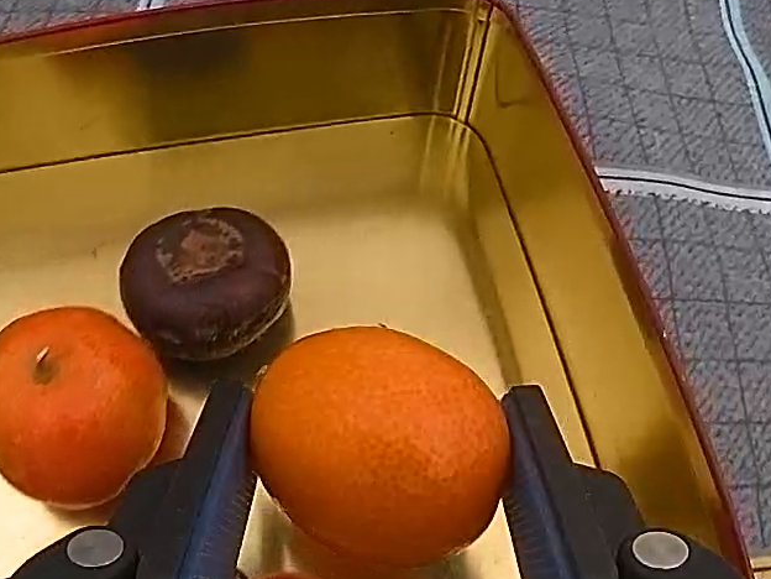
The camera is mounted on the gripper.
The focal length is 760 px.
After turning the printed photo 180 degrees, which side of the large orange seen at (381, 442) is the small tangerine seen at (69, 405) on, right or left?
right
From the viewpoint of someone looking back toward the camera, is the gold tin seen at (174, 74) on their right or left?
right
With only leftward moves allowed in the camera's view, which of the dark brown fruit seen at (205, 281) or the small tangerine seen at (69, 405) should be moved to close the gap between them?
the dark brown fruit
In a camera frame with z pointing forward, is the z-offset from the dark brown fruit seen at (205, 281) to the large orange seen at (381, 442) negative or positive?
negative
